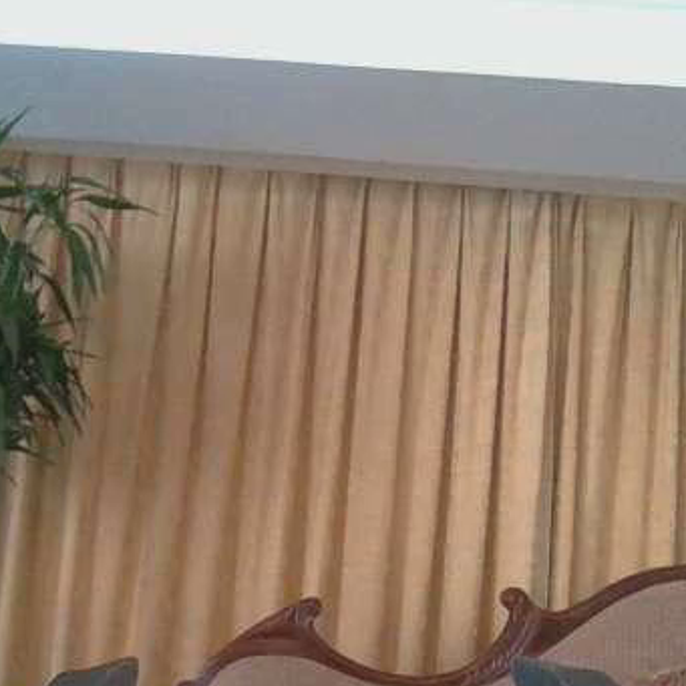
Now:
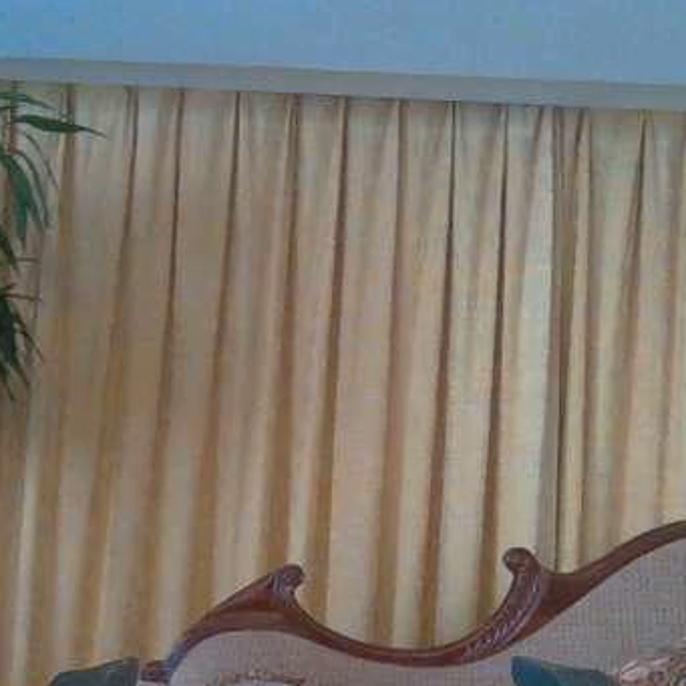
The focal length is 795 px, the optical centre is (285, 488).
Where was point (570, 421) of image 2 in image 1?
[563, 474]
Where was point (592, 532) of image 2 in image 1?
[581, 575]
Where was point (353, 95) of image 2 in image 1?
[373, 177]
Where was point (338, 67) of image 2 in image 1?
[362, 157]
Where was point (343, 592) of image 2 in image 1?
[353, 624]
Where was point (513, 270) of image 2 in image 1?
[514, 337]
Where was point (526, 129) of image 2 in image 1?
[527, 212]
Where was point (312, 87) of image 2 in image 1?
[337, 170]
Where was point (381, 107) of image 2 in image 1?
[398, 189]
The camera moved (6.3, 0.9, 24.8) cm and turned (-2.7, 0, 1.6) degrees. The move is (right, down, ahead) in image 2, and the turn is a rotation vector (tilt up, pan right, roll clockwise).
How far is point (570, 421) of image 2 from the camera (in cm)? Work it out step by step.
Same point in image 1: (563, 474)
Lens distortion: small
Corrected for the turn = (563, 474) rotated by (2.7, 0, -1.6) degrees = (563, 429)
Shift in y = 429 - 421 = 8 px, too small to triangulate
Depth ~ 246.0 cm
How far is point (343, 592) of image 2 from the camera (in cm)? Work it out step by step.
Same point in image 1: (353, 624)
Lens distortion: small
Corrected for the turn = (353, 624) rotated by (2.7, 0, -1.6) degrees = (356, 584)
Shift in x = 356 - 343 = 13 px
Pixels from centre = 356 - 285 = 71 px
Depth = (focal length * move right - pixels from centre * move ahead) / shift = (795 * 6.3 - 71 * 24.8) / 13 = (5008.5 - 1760.8) / 13 = 3247.7 / 13 = 249.8 cm
